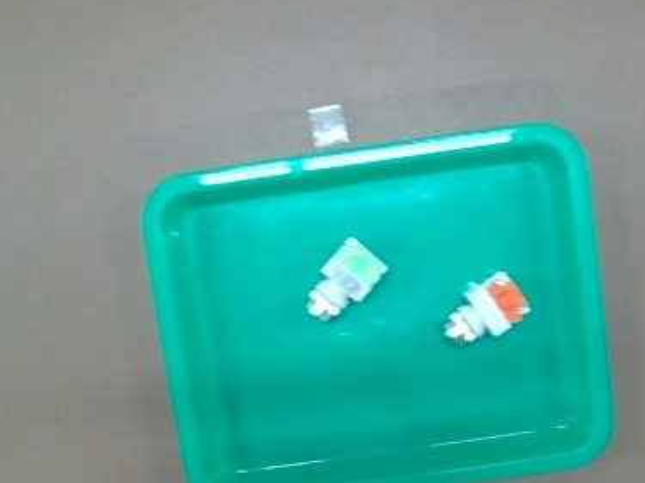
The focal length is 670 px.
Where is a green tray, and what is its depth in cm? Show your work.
Pixel: (301, 409)
Endpoints: (163, 349), (599, 290)
Apparent size = √((599 - 163)² + (349 - 290)²) = 440 px
Physical size ≈ 33.0 cm
Depth = focal length · physical size / apparent size = 670 · 33.0 / 440 = 50.2 cm
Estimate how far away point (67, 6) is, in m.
0.504
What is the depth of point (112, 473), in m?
0.543
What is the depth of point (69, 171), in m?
0.518
